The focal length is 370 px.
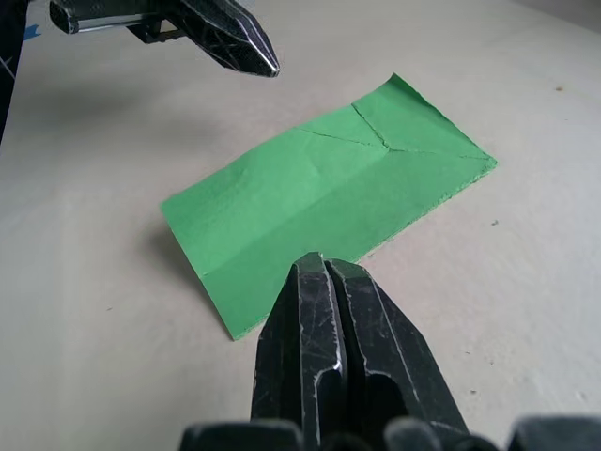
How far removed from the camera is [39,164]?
0.25 metres

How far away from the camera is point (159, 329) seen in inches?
6.11

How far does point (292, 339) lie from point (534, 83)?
225 millimetres

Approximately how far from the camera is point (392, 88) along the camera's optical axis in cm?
22.9

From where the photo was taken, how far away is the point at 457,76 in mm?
226

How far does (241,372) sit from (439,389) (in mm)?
96

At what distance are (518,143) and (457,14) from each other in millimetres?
155

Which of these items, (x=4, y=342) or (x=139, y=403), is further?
(x=4, y=342)

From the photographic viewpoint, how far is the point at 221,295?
0.524ft

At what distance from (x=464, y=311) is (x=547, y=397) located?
0.04 metres

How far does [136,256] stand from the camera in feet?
0.60

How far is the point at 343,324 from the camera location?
6.9 centimetres

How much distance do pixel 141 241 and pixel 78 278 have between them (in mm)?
34

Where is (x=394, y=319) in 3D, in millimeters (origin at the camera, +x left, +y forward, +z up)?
(-18, 70, -18)

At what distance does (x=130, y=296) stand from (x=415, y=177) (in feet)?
0.48

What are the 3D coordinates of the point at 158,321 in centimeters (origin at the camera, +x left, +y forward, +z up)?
(6.2, 15.8, -4.3)

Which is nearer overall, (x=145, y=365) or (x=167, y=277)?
(x=145, y=365)

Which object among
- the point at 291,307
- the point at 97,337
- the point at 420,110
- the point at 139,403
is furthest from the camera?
the point at 420,110

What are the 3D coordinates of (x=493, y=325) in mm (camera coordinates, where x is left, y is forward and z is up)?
(-69, 131, -37)

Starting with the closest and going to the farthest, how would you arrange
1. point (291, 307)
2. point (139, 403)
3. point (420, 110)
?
point (291, 307) → point (139, 403) → point (420, 110)

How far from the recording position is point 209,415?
12.9 centimetres

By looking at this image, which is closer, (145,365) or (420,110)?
(145,365)

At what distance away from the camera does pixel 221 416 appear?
12.9 cm
